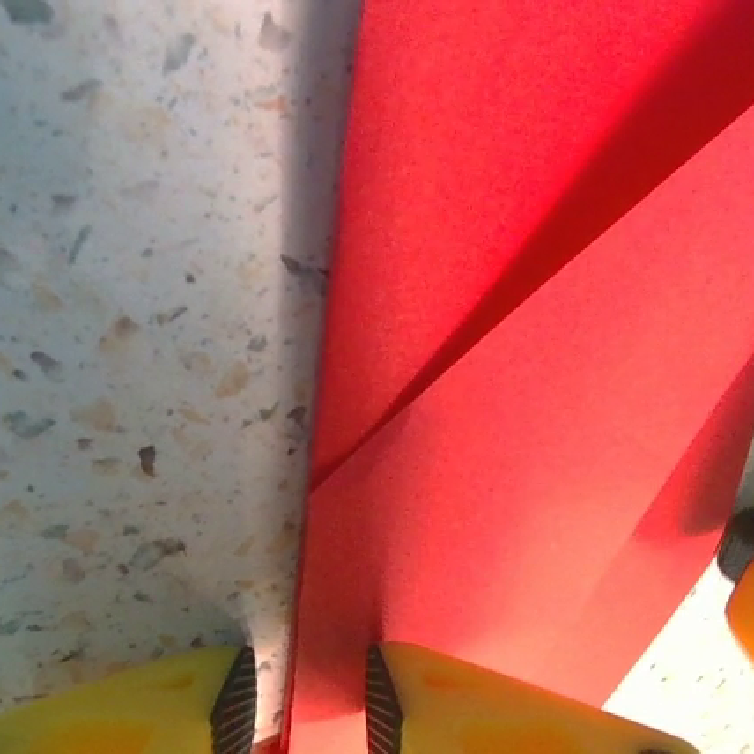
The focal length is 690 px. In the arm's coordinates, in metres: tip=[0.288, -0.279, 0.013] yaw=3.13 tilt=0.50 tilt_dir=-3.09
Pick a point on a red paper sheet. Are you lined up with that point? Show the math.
Red paper sheet: at (515, 527)
Going straight down, the gripper lands at: (305, 671)
Gap right in the picture ≈ 0.034 m
Gap up in the picture ≈ 0.014 m
Picture right, in the arm's axes = (cos(yaw), sin(yaw)) = (cos(3.13), sin(3.13)) = (-1.000, 0.012)
Picture up, in the arm's axes = (-sin(yaw), cos(yaw)) = (-0.012, -1.000)
Move = gap right · picture right + gap up · picture up = 0.034 · (-1.000, 0.012) + 0.014 · (-0.012, -1.000) = (-0.034, -0.014) m
Goal = tip + move = (0.288, -0.279) + (-0.034, -0.014) = (0.254, -0.293) m
Length of the move = √((-0.034)² + (-0.014)²) = 0.037 m
Lined up (within 0.02 m)? 0.037 ≥ 0.02, so no
